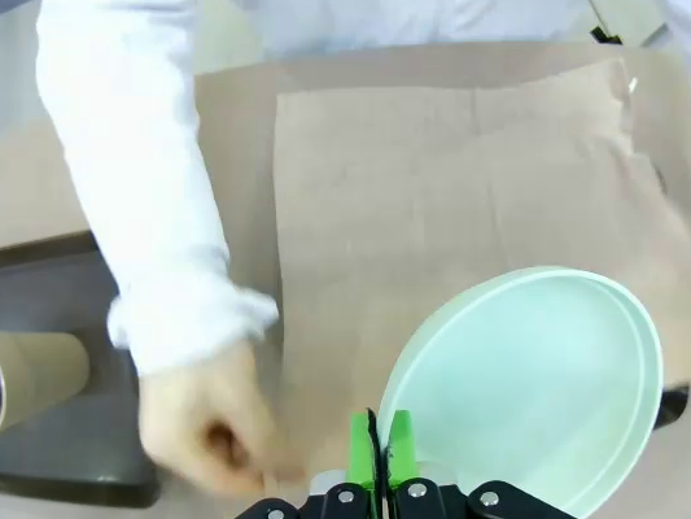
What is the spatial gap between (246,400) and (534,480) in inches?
6.74

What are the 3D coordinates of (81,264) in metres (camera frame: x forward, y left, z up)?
(0.418, 0.263, -0.003)

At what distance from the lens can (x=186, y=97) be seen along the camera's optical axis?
11.39 inches

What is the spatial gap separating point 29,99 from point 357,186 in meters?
1.326

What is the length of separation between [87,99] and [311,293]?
0.848ft

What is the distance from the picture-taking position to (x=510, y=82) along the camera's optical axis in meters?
0.485

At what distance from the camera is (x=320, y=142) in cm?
45.4

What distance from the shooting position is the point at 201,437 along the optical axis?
261 mm

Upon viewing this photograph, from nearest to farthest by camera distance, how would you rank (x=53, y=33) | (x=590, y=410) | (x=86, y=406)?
(x=590, y=410) < (x=53, y=33) < (x=86, y=406)

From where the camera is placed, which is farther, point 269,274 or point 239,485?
point 269,274

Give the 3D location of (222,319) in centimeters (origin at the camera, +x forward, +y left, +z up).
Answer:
(26.5, 7.1, -3.5)

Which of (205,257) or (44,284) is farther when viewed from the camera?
(44,284)

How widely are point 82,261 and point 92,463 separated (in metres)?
0.208

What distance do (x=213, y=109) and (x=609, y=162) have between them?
16.71 inches

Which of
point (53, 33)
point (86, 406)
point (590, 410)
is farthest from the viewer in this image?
point (86, 406)

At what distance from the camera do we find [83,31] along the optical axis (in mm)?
253

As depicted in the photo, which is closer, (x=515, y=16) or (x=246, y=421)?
(x=246, y=421)

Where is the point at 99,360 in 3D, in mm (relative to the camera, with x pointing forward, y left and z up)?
(415, 244, -98)

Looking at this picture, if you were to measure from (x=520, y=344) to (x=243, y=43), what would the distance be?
52.52 inches

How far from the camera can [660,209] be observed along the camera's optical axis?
1.422ft

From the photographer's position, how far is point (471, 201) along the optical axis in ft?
1.507

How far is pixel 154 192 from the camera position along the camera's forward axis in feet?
0.871

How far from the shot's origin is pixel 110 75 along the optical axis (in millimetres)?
259
